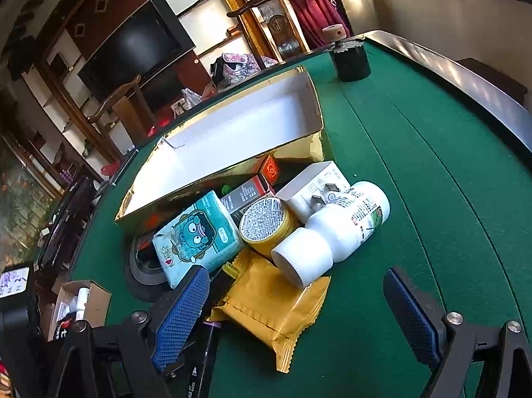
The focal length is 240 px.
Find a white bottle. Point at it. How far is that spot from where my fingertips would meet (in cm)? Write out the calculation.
Where the fingertips would meet: at (297, 267), depth ≈ 12.9 cm
White bottle: at (341, 227), depth ≈ 13.2 cm
Forward = object depth - fingertip depth = 13.2 - 12.9 = 0.3 cm
Right of the fingertips ≈ 2.5 cm
Down from the fingertips ≈ -2.2 cm
Distance = sqrt(forward^2 + right^2 + down^2) = sqrt(0.3^2 + 2.5^2 + (-2.2)^2) = 3.3 cm
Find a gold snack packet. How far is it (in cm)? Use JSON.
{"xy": [261, 300], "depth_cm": 13.7}
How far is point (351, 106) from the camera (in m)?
0.28
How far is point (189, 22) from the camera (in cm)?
148.6
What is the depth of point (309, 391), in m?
0.11
